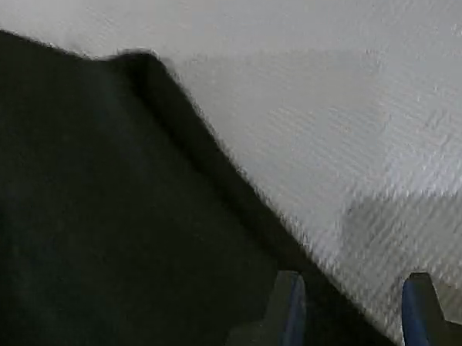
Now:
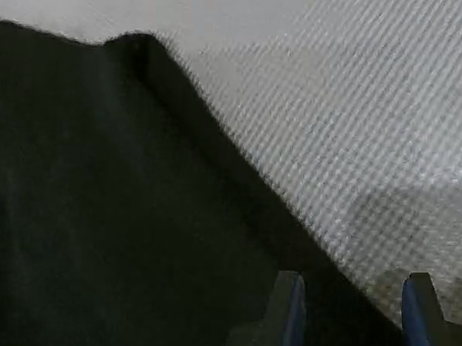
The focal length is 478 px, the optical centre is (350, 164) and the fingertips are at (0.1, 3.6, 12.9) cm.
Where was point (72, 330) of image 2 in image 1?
[76, 330]
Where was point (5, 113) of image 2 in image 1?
[6, 121]
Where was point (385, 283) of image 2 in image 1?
[374, 289]
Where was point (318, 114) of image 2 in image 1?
[314, 122]
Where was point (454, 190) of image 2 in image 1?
[447, 196]
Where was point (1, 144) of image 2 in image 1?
[0, 149]
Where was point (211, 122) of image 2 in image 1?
[207, 135]
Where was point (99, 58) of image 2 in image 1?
[97, 70]
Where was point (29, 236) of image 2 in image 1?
[29, 241]
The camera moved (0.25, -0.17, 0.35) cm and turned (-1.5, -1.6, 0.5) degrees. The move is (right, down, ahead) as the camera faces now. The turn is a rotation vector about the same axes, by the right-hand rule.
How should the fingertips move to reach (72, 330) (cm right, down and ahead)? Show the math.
In image 1: (76, 330)
Lens distortion: too large to triangulate
Depth by eye ≈ 18.6 cm
Right of the camera ≈ -13.0 cm
Down from the camera ≈ 7.7 cm
Offset = (right, down, depth) - fingertips = (-13.0, 7.7, 18.6) - (0.1, 3.6, 12.9) = (-13.1, 4.1, 5.7) cm
Would the fingertips close on that exact spot? no
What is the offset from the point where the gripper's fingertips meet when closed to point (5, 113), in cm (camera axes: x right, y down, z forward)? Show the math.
In image 1: (6, 121)
Lens distortion: too large to triangulate
Depth by eye ≈ 21.7 cm
Right of the camera ≈ -19.5 cm
Down from the camera ≈ -2.9 cm
Offset = (right, down, depth) - fingertips = (-19.5, -2.9, 21.7) - (0.1, 3.6, 12.9) = (-19.6, -6.5, 8.8) cm
Would the fingertips close on that exact spot? no
